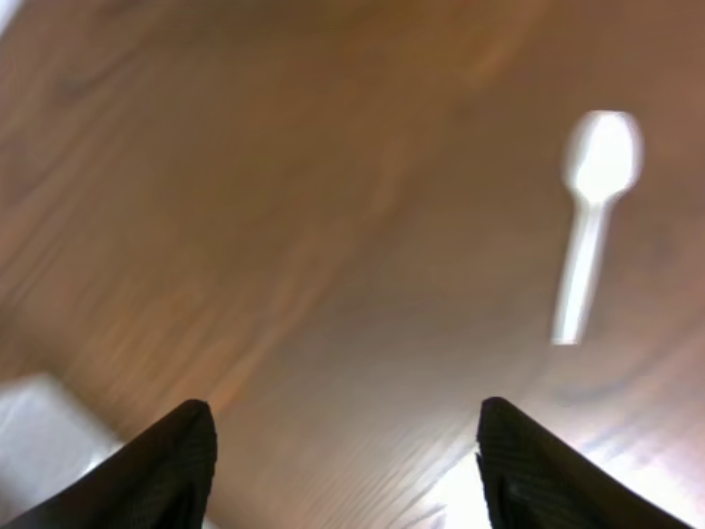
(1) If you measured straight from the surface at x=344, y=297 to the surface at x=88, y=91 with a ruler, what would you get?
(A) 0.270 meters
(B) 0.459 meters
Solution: (A) 0.270 meters
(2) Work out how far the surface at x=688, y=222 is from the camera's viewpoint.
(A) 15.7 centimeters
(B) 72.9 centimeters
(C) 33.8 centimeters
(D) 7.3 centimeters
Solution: (C) 33.8 centimeters
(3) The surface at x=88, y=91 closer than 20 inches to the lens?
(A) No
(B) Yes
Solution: (B) Yes
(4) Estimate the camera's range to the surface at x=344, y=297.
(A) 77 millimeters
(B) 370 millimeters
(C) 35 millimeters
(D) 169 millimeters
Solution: (B) 370 millimeters
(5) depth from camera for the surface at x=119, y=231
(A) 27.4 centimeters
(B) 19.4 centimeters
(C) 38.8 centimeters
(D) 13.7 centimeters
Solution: (C) 38.8 centimeters
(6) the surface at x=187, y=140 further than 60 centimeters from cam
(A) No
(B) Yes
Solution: (A) No
